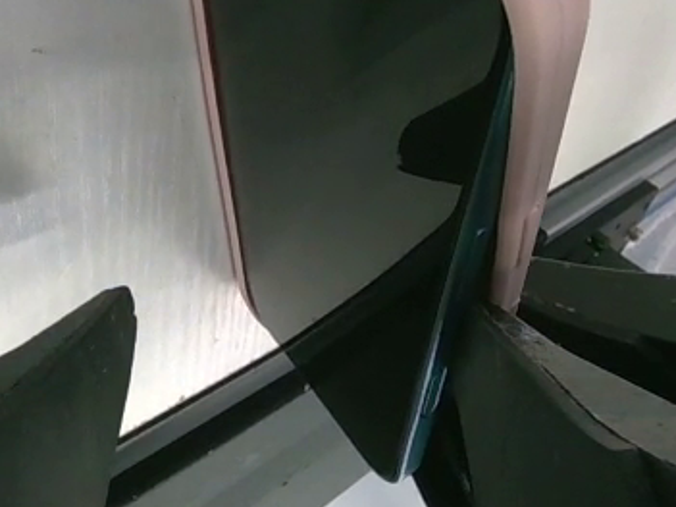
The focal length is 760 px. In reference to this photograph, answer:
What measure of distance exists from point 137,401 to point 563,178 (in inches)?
9.72

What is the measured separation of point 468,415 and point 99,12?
0.313 feet

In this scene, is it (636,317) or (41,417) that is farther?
(636,317)

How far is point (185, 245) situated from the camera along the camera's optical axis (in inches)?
7.47

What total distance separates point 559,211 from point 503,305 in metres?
0.29

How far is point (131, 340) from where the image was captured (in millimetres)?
147

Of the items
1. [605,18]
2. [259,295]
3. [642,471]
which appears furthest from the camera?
[605,18]

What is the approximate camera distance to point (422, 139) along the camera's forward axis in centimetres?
11.1

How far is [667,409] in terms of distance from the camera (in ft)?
0.30

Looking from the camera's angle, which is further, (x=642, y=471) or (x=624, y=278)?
(x=624, y=278)

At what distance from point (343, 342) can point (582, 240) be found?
1.048ft

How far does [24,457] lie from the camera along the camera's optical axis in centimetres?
8.9

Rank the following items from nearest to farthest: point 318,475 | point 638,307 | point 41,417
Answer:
point 41,417 → point 638,307 → point 318,475

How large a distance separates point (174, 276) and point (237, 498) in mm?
153

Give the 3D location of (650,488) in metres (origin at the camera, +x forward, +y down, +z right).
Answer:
(0.067, 0.020, 0.027)

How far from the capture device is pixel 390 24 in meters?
0.10

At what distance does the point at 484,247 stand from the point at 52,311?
10.2 cm

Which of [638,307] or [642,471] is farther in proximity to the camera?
[638,307]

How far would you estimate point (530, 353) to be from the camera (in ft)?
0.35

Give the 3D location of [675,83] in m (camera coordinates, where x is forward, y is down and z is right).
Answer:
(0.421, -0.094, 0.186)

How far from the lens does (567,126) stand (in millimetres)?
338

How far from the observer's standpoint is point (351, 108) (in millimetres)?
121

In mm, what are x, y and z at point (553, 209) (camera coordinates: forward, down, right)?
(403, -24, 113)
